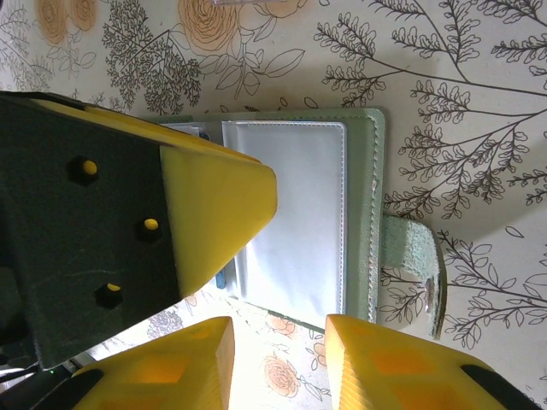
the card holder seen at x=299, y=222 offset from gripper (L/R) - 1.0 cm right
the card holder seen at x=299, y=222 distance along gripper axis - 6.1 cm
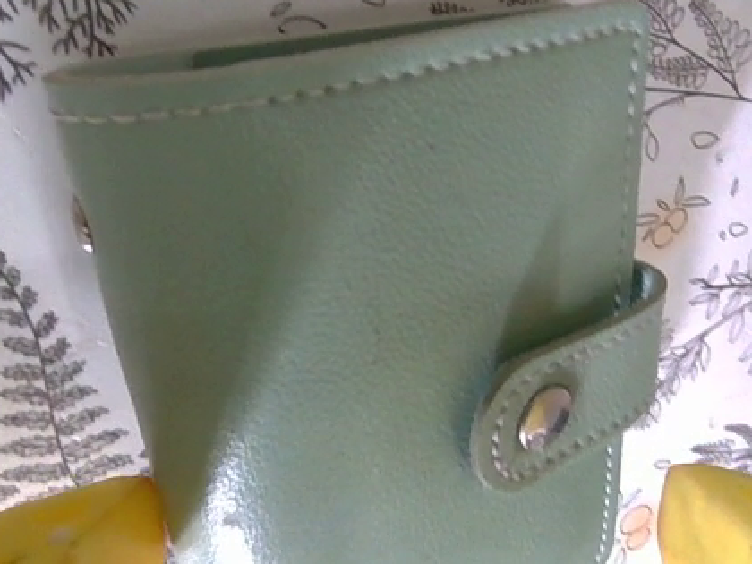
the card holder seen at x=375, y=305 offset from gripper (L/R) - 0.5 cm left
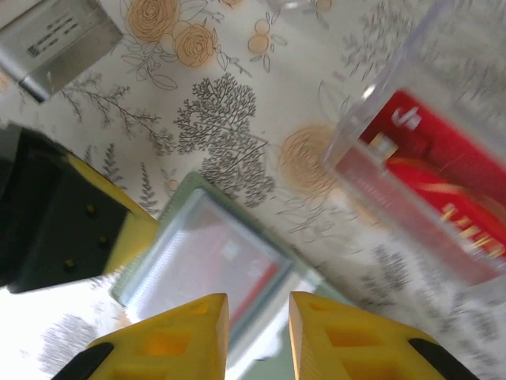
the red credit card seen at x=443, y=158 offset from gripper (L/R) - 7.4 cm right
